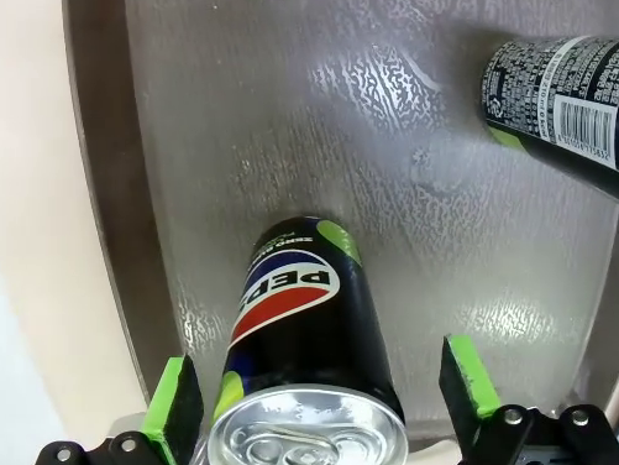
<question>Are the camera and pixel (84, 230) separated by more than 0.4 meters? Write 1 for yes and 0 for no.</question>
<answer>0</answer>
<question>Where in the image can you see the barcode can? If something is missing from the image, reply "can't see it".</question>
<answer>(580, 105)</answer>
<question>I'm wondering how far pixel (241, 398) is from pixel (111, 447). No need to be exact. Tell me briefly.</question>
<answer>0.04 meters</answer>
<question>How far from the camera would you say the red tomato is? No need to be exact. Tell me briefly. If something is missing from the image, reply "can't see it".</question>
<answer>can't see it</answer>
